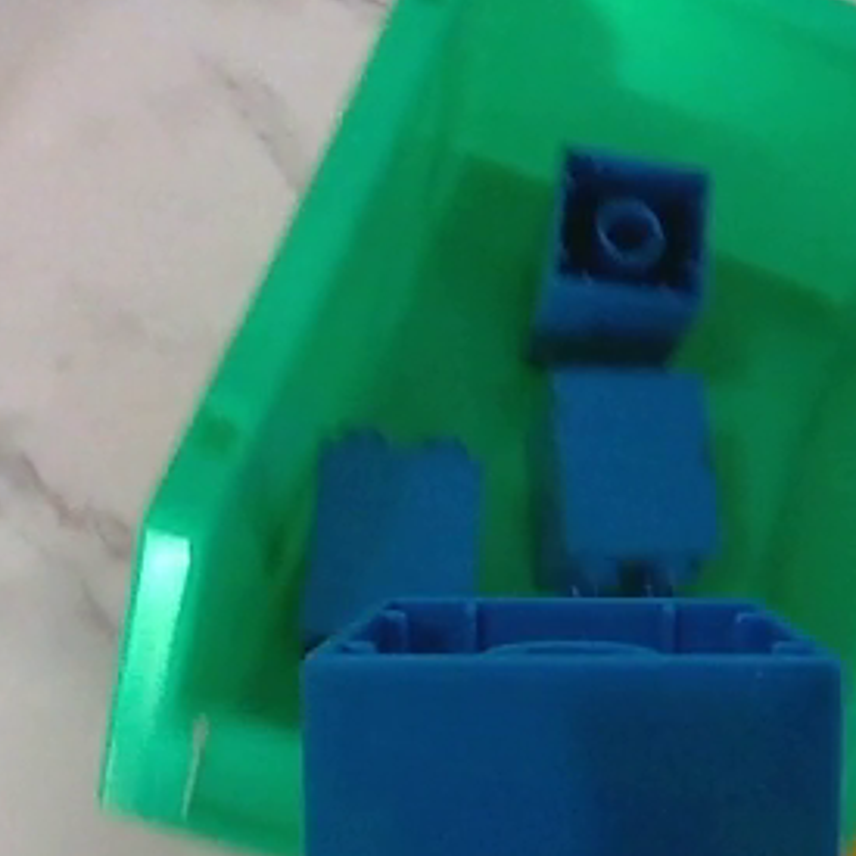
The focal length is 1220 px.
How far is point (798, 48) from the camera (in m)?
0.230
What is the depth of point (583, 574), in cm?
24.0
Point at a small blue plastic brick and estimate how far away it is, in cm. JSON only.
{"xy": [624, 278], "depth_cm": 24.9}
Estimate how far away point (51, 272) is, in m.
0.267
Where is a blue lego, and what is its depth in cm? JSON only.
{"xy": [577, 841], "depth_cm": 6.5}
